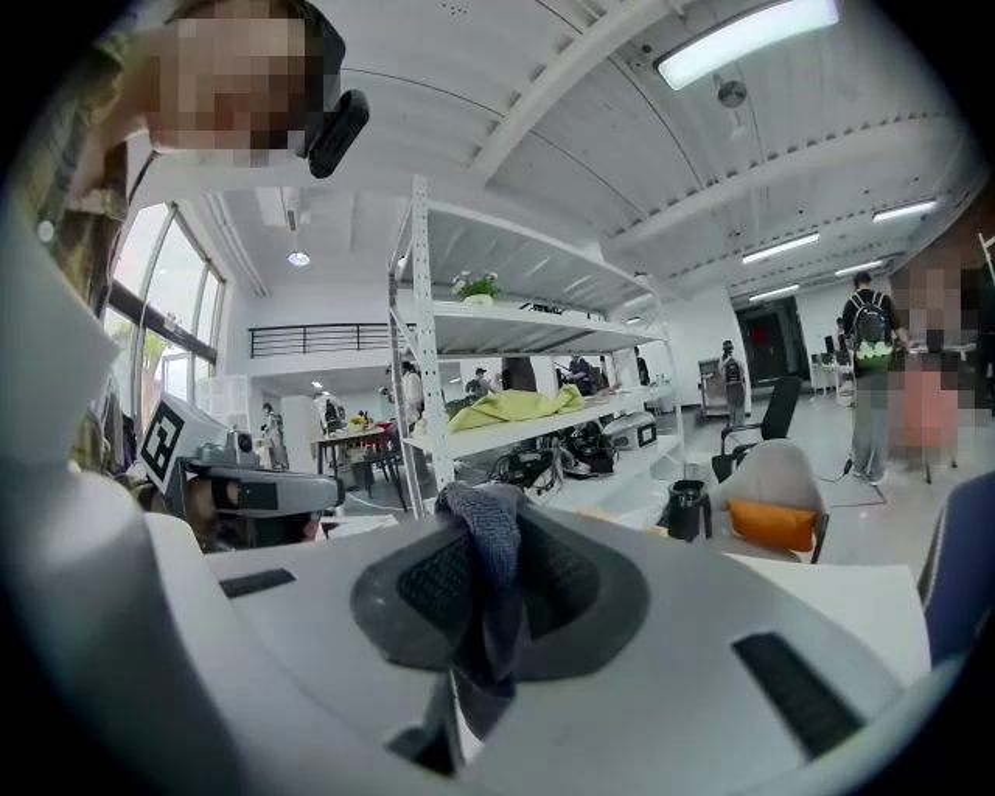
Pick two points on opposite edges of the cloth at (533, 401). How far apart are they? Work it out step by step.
Real size ≈ 53.8 cm
Endpoints: (455, 415), (579, 394)
Size in the image = √((579 − 455)² + (415 − 394)²) = 126 px
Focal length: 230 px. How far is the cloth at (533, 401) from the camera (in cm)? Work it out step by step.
Depth = focal length × real size / size in the image = 230 × 53.8 / 126 = 98.2 cm
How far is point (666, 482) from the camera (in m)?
1.69
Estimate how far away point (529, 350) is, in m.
1.66
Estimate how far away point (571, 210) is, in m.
2.03
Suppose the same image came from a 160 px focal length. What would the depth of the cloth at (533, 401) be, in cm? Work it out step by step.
Depth = focal length × real size / size in the image = 160 × 53.8 / 126 = 68.3 cm
